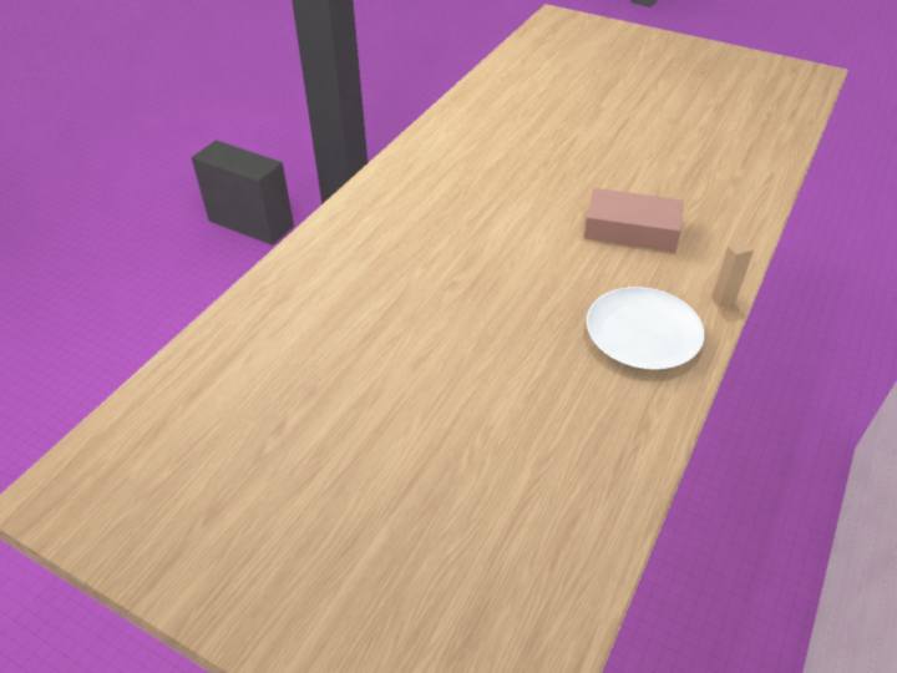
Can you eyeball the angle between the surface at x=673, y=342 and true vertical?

About 90°.

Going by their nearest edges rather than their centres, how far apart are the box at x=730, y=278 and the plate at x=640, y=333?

About 44 mm.

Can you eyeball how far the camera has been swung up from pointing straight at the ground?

About 44°.

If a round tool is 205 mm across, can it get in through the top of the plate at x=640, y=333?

No.

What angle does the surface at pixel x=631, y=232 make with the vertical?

About 0°.

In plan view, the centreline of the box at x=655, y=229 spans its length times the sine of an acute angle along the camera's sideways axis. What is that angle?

About 76°.

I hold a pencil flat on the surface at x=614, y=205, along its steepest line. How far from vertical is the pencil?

About 90°.

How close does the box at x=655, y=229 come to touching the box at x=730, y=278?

About 92 mm.

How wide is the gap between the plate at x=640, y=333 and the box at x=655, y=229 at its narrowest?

About 96 mm.

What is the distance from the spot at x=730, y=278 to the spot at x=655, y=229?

About 130 mm.

